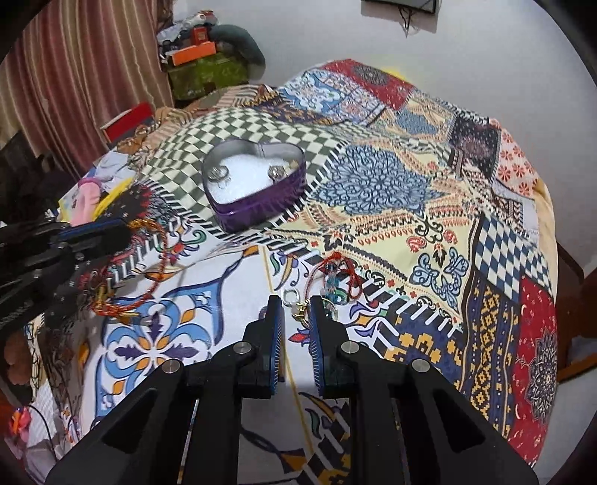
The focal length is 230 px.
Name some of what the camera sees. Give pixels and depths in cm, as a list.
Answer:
- small gold clasp (299,312): 12.5 cm

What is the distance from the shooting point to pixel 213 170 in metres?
0.209

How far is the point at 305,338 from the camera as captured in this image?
116mm

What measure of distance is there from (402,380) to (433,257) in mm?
109

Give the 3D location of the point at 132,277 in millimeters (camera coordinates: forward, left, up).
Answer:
(155, 130, -25)

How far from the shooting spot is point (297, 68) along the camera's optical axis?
3.926ft

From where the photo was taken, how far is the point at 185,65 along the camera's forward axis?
3.367 ft

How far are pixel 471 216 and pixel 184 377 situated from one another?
0.243m

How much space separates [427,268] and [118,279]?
24.0cm

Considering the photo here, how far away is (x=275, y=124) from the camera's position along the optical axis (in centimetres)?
28.2

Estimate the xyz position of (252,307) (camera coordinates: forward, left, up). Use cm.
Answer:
(12.6, 2.2, -3.4)

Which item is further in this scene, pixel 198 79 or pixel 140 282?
pixel 198 79

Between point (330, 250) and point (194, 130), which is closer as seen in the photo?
point (330, 250)

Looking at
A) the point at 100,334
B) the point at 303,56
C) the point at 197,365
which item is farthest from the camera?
the point at 303,56

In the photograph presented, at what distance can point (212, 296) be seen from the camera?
129 millimetres

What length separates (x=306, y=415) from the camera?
0.087 meters

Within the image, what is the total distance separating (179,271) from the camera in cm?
14.7

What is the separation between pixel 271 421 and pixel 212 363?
4.7 centimetres
